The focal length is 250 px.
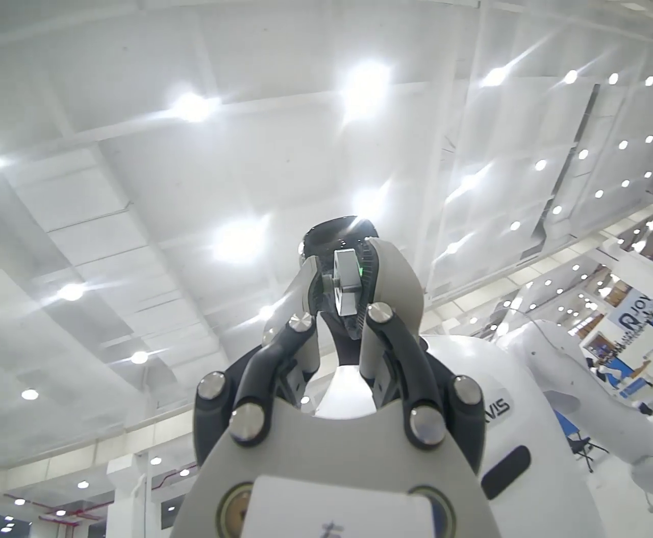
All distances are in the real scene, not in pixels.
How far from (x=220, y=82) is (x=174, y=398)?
180.22 inches

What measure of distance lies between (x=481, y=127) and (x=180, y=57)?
3.52m

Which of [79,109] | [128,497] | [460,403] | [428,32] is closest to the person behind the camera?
[460,403]

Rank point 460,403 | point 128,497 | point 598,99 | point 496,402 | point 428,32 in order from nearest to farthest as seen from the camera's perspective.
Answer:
point 460,403
point 496,402
point 428,32
point 128,497
point 598,99

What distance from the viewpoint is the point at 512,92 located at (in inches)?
119.00

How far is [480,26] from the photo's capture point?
252.5 cm

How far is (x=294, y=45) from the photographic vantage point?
2.25 m

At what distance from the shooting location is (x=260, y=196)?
2.88 metres

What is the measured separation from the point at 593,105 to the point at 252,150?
495.4 centimetres

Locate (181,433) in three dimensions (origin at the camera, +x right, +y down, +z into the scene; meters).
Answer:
(-2.215, 2.542, 3.258)

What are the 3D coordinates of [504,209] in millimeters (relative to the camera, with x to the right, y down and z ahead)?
(2839, -788, 4130)

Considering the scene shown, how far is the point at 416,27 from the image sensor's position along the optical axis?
7.995 ft

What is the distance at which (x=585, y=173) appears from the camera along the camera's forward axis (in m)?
4.18

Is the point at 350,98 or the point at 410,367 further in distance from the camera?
the point at 350,98

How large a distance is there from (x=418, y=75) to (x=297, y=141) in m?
1.53

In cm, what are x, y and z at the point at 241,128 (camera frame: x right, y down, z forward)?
(-97.9, -131.2, 246.5)

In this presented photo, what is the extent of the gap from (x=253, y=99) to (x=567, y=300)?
23.825 ft

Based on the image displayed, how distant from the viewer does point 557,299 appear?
5570 millimetres

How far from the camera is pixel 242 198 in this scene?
9.169 ft

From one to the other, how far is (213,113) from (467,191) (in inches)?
138.47

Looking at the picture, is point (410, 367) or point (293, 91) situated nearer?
point (410, 367)

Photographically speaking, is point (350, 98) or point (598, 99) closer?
point (350, 98)

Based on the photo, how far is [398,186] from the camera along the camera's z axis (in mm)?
3363
